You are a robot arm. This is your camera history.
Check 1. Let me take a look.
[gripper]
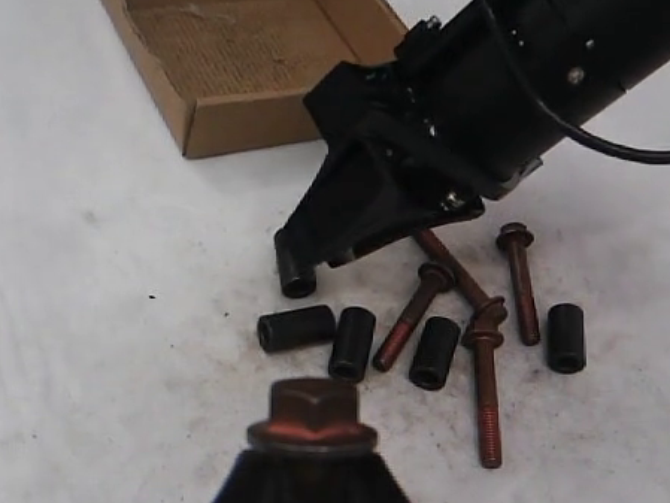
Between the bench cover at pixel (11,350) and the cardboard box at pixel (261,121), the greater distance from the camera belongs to the cardboard box.
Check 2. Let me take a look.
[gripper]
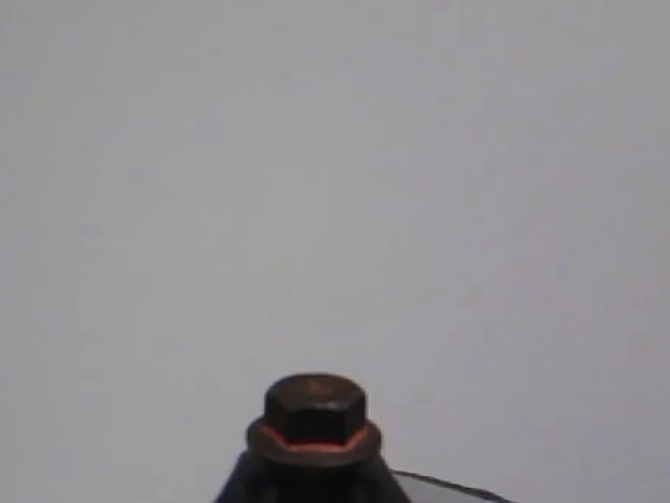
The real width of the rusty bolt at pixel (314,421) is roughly 1.5cm.
